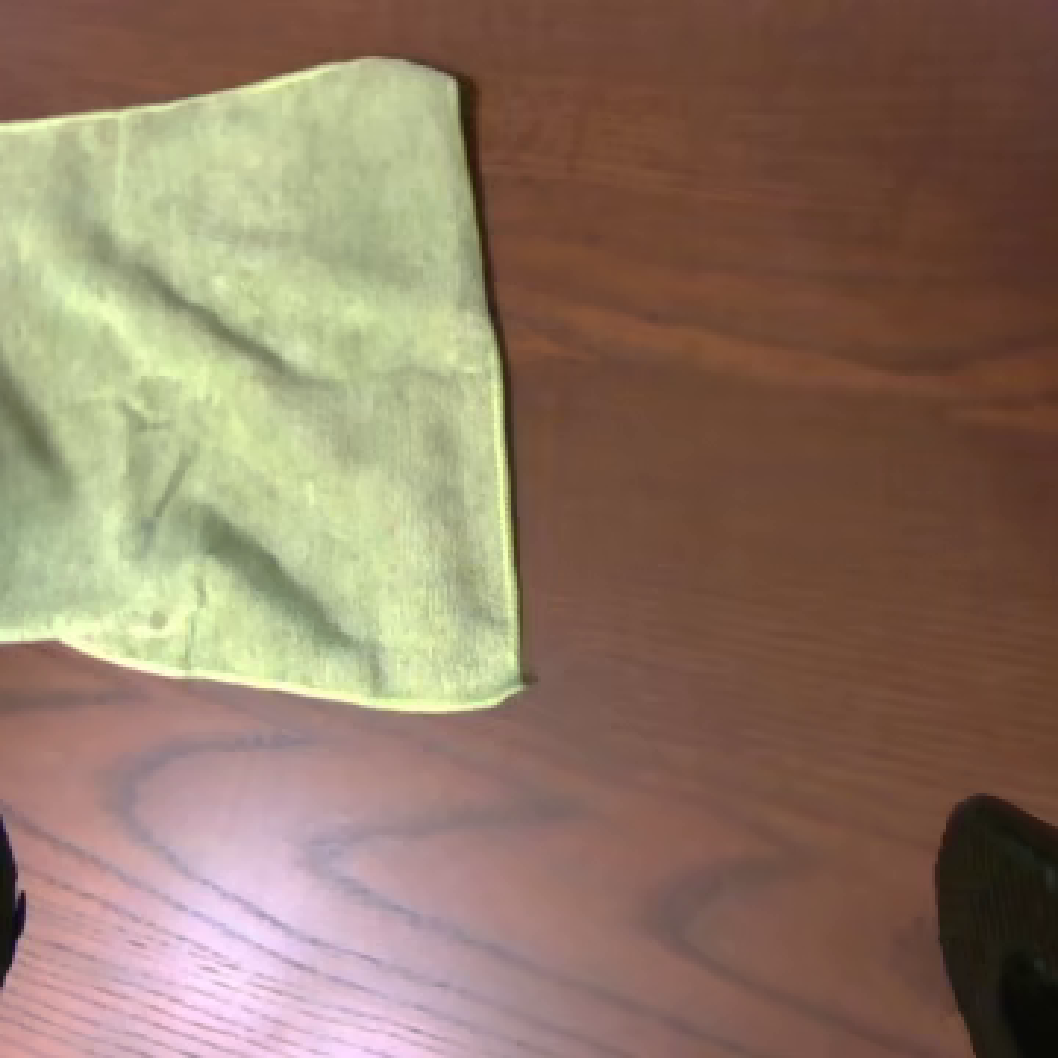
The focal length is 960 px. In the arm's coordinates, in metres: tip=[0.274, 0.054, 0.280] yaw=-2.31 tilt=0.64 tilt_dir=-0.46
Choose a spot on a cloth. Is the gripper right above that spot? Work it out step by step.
Cloth: pixel (198, 498)
Going straight down, the gripper lands at: (613, 748)
Offset right in the image ≈ -0.182 m
Offset up in the image ≈ 0.106 m
Image right, in the arm's axes = (cos(yaw), sin(yaw)) = (cos(-2.31), sin(-2.31)) = (-0.674, -0.739)
Image up, in the arm's axes = (-sin(yaw), cos(yaw)) = (0.739, -0.674)
Move = offset right * image right + offset up * image up = -0.182 * (-0.674, -0.739) + 0.106 * (0.739, -0.674) = (0.201, 0.063) m
New position = tip + move = (0.274, 0.054) + (0.201, 0.063) = (0.475, 0.117) m
Distance to move = sqrt(0.201^2 + 0.063^2) = 0.211 m
Lined up (within 0.02 m)? 0.211 >= 0.02, so no
